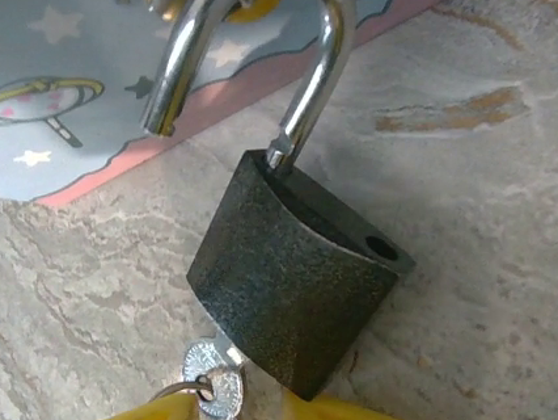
> Which is nearest the camera out of the padlock near x=296, y=281 and the key near x=218, y=385?
The padlock.
> Calculate the distance from the tin near x=16, y=91 to the padlock near x=296, y=281.
5.3 centimeters.
> In this picture, how far from the camera is the tin near x=16, y=91?
7.8 centimeters.
> What's the z-distance of point x=510, y=236 from the camera?
8.5 centimeters.
